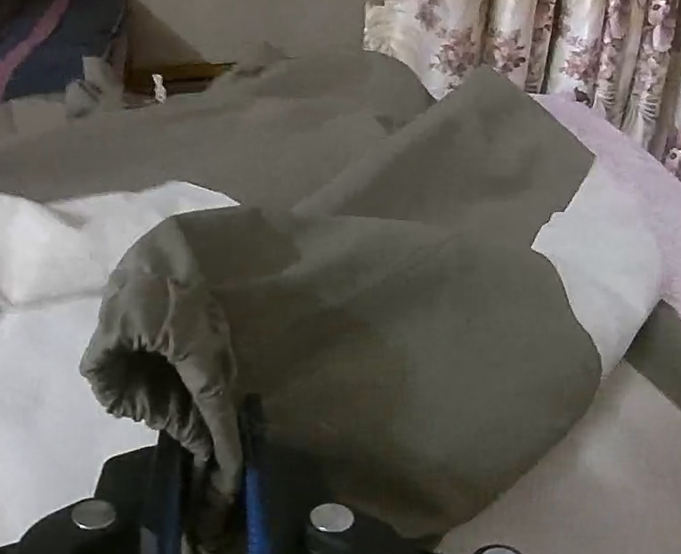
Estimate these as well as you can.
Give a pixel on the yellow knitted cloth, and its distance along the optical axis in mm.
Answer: no yellow knitted cloth visible
